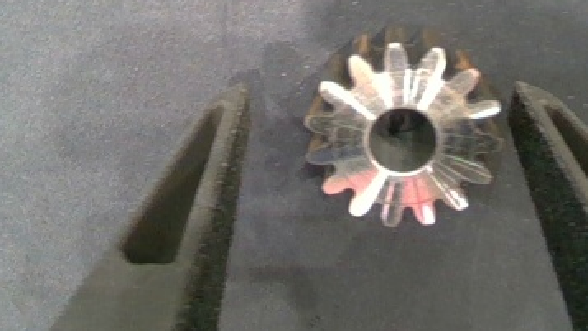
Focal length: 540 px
the spot at 272,134 camera range = 14.2 cm
distance camera to the spot at 112,4 = 13.4 cm
range the spot at 486,317 to the spot at 272,134 = 8.2 cm
depth reading for the spot at 345,320 = 16.4 cm
3D distance between the spot at 345,320 and the spot at 242,277 = 3.3 cm
